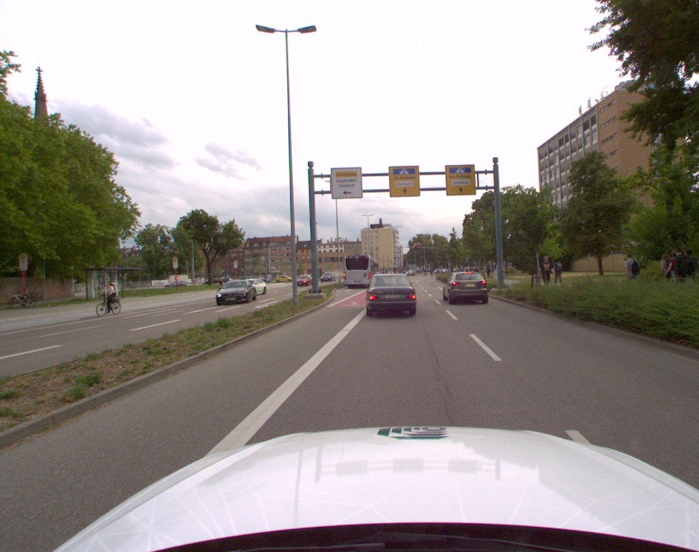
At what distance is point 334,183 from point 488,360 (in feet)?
61.3

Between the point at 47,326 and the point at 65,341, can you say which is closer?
the point at 65,341

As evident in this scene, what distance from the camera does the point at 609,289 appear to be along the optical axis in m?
9.58

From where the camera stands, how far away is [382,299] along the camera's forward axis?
1323 centimetres

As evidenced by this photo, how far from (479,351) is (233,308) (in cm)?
1709

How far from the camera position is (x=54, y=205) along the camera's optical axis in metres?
32.6

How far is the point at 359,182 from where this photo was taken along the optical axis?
23.9m

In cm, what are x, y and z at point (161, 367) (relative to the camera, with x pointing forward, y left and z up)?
(680, 275, -135)

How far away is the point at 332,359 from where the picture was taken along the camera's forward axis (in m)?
7.36

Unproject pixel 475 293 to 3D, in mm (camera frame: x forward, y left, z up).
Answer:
(17306, -5434, -709)

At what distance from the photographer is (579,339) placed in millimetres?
8000

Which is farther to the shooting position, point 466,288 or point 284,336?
point 466,288

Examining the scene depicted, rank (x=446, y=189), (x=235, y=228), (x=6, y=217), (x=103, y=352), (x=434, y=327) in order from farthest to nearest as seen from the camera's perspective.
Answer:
(x=235, y=228), (x=6, y=217), (x=446, y=189), (x=434, y=327), (x=103, y=352)

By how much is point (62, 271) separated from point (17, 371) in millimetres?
52700

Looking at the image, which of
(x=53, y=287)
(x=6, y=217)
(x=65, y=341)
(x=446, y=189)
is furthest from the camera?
(x=53, y=287)

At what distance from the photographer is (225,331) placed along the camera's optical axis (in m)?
10.8

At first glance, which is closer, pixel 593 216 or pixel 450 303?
pixel 450 303

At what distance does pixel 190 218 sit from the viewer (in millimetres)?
61338

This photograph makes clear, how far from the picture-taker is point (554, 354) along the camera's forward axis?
685 centimetres

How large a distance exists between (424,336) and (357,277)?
1204 inches

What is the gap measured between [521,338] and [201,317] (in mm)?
13675

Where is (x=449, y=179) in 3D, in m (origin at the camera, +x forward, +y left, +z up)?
(23.56, -5.86, 5.50)

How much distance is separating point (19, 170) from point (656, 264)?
102 feet
